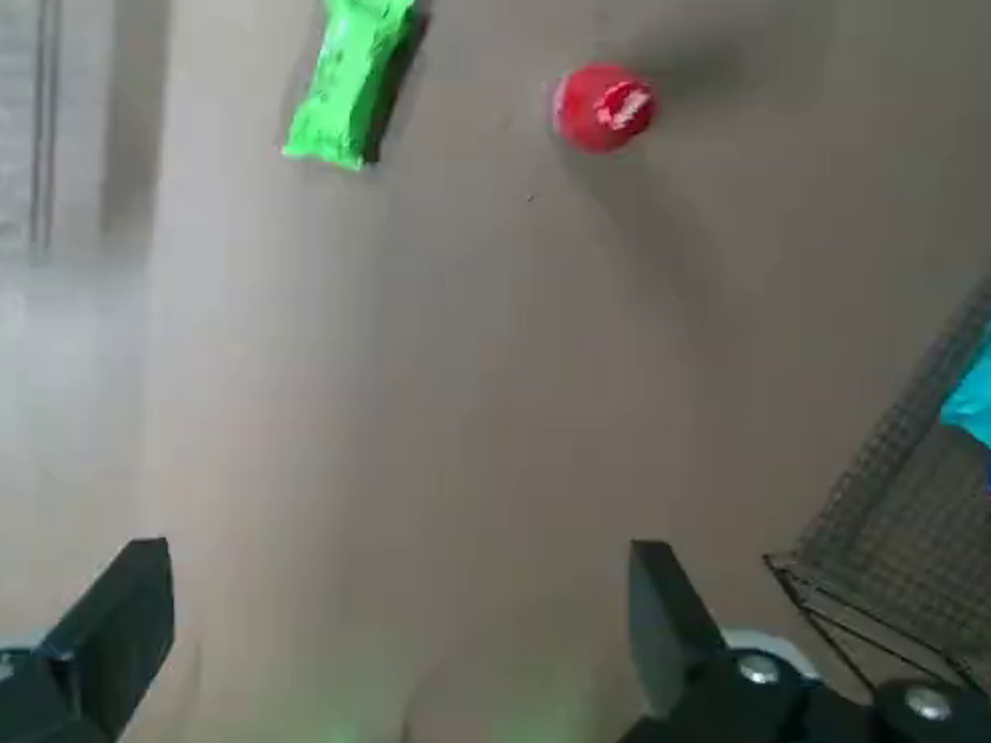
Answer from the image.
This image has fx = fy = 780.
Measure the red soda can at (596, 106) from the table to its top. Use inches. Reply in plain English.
The red soda can at (596, 106) rises 7.3 inches from the table.
